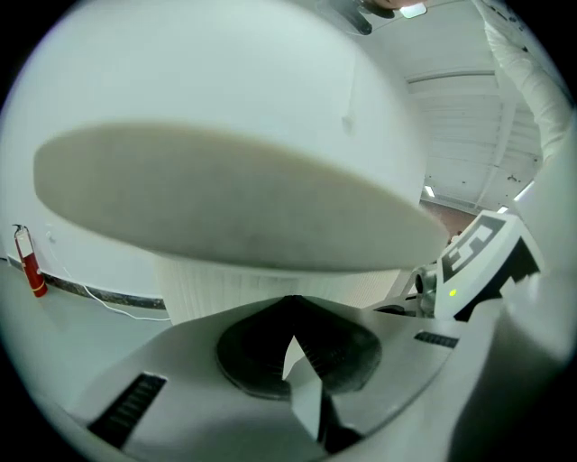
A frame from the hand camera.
Determine whether point (352, 318) is positioned at a distance of less than 9 cm from the camera.
(A) No (B) Yes
Answer: B
Determine whether point (363, 316) is positioned at a distance of less than 3 cm from the camera.
(A) Yes (B) No
Answer: B
Determine whether point (267, 309) is positioned at a distance of less than 20 cm from the camera.
(A) Yes (B) No
Answer: A
Determine whether point (213, 322) is positioned at a distance of less than 14 cm from the camera.
(A) No (B) Yes
Answer: B
Determine whether point (180, 305) is positioned at a distance of less than 8 cm from the camera.
(A) Yes (B) No
Answer: B
Determine whether point (267, 307) is positioned at a distance of less than 3.4 cm from the camera.
(A) Yes (B) No
Answer: B
